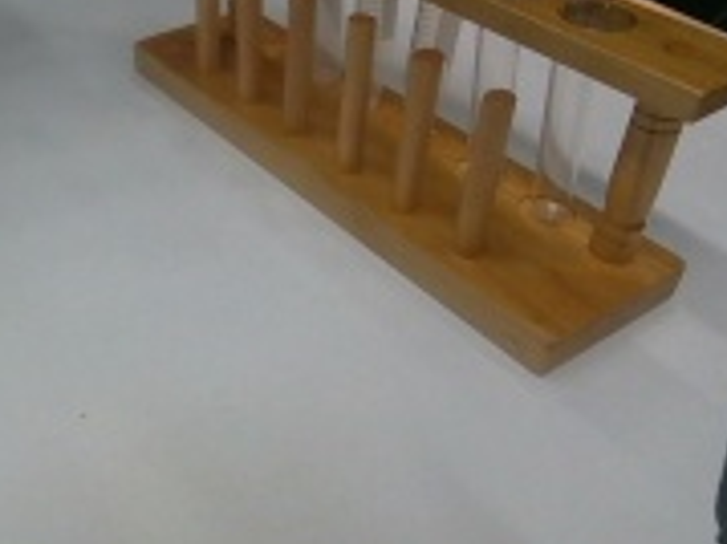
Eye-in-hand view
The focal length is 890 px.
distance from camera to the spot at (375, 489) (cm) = 24.0
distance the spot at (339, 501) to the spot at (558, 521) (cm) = 5.7
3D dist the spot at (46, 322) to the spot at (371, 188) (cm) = 12.4
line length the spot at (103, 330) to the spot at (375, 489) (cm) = 10.0
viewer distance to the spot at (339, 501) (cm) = 23.5
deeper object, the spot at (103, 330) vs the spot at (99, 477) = spot at (103, 330)
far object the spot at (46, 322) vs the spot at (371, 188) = spot at (371, 188)
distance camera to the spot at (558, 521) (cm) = 24.0
